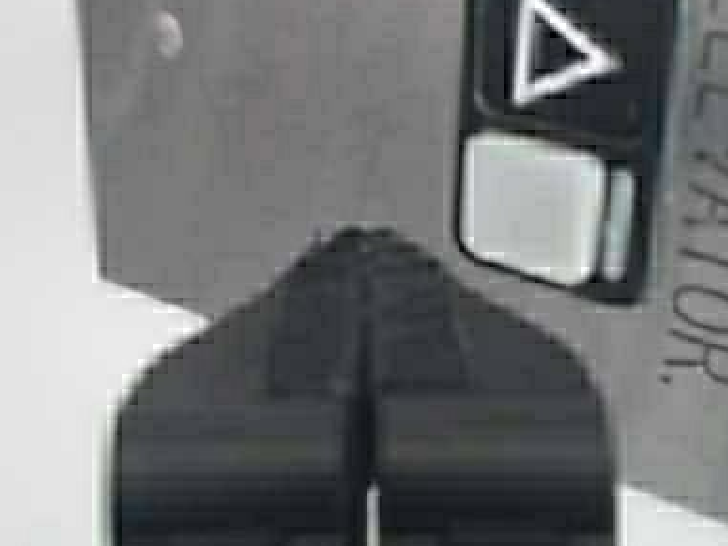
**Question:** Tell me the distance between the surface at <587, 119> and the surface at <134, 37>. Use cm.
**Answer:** 10.4

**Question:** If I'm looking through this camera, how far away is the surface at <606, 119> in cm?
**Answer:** 19.5

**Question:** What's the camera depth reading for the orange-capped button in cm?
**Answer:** not in this picture

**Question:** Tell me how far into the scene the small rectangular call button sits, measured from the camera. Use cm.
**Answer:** 20.2

